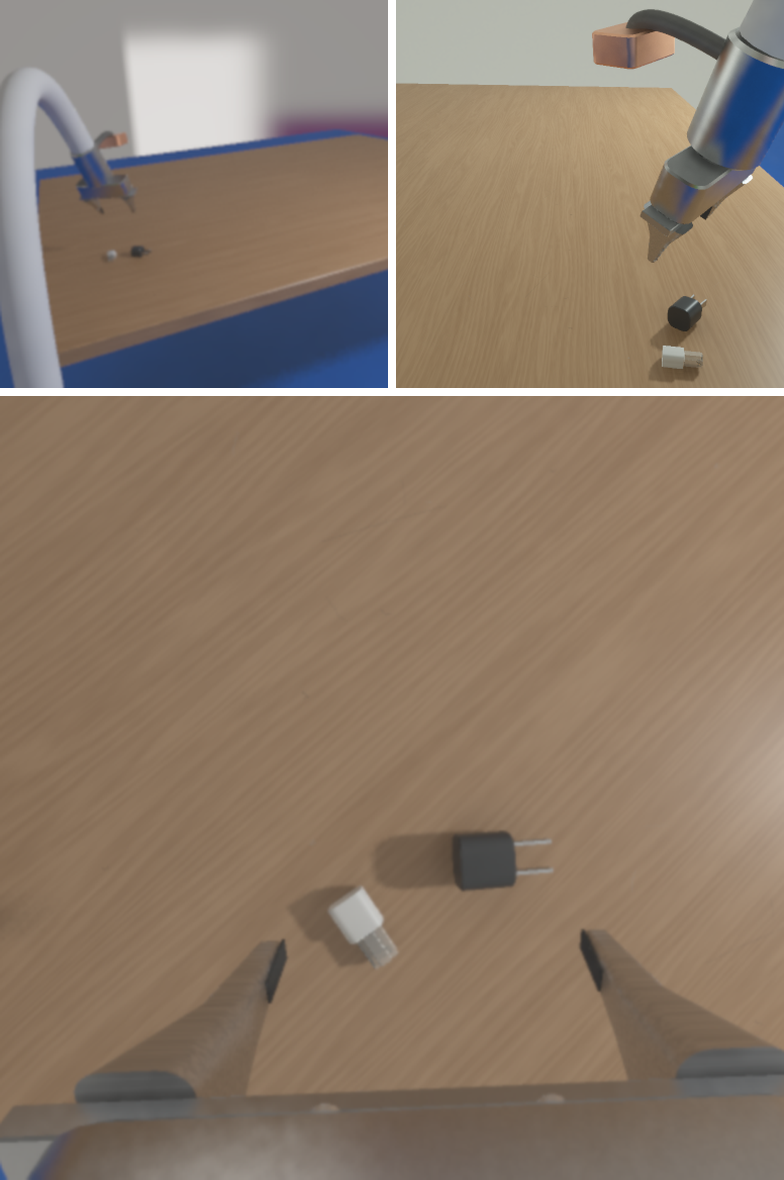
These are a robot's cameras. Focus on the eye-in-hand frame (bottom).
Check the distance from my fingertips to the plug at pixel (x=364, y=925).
Approximately 0.095 meters.
